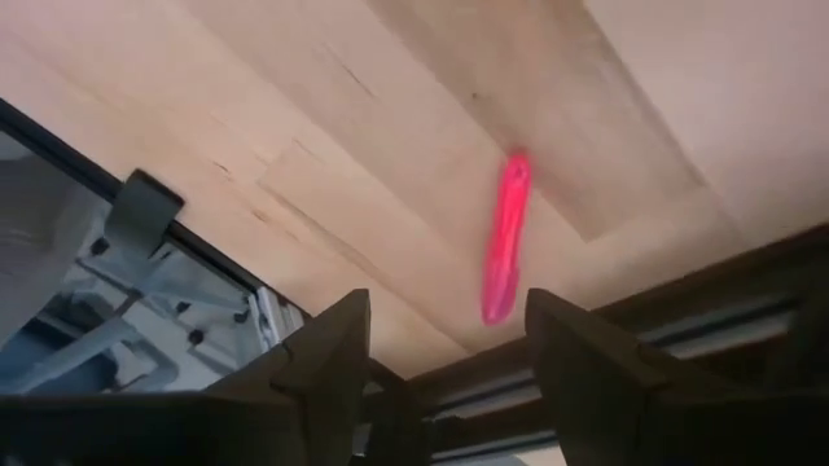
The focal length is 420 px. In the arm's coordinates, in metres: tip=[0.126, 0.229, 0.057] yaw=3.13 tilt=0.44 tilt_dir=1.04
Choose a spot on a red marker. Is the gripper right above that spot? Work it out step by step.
Red marker: at (513, 192)
Going straight down, the gripper lands at: (479, 169)
Offset right in the image ≈ 0.013 m
Offset up in the image ≈ -0.006 m
Image right, in the arm's axes = (cos(yaw), sin(yaw)) = (cos(3.13), sin(3.13)) = (-1.000, 0.012)
Image up, in the arm's axes = (-sin(yaw), cos(yaw)) = (-0.012, -1.000)
Move = offset right × image right + offset up × image up = 0.013 × (-1.000, 0.012) + (-0.006) × (-0.012, -1.000) = (-0.013, 0.006) m
Goal = tip + move = (0.126, 0.229) + (-0.013, 0.006) = (0.113, 0.235) m
Distance to move = √((-0.013)² + 0.006²) = 0.014 m
Lined up (within 0.02 m)? 0.014 < 0.02, so yes
